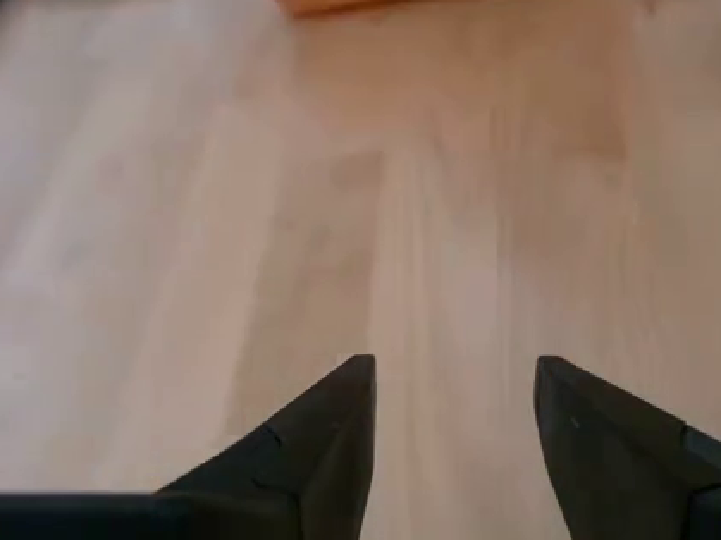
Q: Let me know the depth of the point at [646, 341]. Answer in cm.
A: 15.4 cm.
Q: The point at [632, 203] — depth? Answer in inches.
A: 7.1 in.
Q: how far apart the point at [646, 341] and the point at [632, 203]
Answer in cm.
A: 5.1 cm.
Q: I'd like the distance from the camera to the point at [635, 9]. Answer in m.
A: 0.228 m.
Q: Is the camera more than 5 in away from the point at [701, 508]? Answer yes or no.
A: No.
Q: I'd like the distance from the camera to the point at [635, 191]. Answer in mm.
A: 181 mm.
